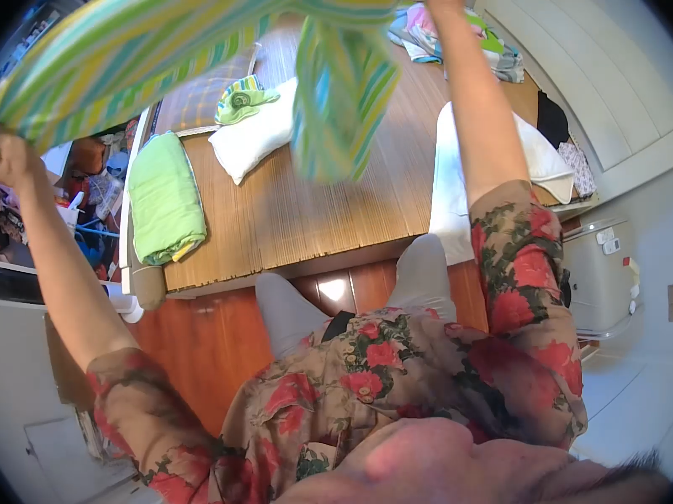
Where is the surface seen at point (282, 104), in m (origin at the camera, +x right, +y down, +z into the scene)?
(-0.189, -0.514, 0.782)

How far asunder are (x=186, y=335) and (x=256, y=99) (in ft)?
3.708

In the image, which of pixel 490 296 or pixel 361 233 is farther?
pixel 361 233

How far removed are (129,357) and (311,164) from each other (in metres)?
0.527

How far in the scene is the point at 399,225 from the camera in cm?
73.9

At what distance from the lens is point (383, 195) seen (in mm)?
760

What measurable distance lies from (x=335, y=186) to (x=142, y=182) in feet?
2.248

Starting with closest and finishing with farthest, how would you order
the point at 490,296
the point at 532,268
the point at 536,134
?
the point at 532,268
the point at 490,296
the point at 536,134

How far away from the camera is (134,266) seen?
71.5cm

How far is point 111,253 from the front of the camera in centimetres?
123.2

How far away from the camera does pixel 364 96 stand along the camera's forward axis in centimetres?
53.1

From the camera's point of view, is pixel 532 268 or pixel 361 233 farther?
pixel 361 233

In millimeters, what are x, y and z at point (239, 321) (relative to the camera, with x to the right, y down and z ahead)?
(-460, 325, 1132)

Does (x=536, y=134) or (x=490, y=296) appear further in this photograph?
(x=536, y=134)

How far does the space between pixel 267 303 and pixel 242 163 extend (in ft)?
1.475

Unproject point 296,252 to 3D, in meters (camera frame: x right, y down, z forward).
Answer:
(-0.116, 0.002, 0.747)

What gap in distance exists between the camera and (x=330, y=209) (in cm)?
76.5

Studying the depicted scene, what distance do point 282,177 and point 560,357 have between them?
2.704 ft

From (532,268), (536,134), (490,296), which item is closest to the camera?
(532,268)

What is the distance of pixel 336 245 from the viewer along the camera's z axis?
2.439 feet

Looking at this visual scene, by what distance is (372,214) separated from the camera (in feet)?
2.469

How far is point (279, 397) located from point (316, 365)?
0.085 m

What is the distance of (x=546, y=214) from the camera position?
0.190 meters
